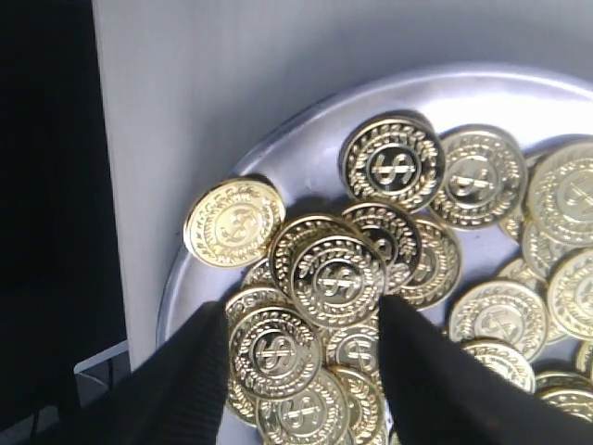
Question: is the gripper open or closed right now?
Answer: The gripper is open, with a gap between its two fingers.

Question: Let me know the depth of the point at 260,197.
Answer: About 0.147 m.

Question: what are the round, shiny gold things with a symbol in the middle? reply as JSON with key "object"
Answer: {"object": "coins"}

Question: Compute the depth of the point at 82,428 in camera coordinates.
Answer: About 0.063 m.

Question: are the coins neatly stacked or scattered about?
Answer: They're scattered loosely, with many overlapping each other.

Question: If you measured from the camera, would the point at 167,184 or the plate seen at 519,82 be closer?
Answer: The plate seen at 519,82.

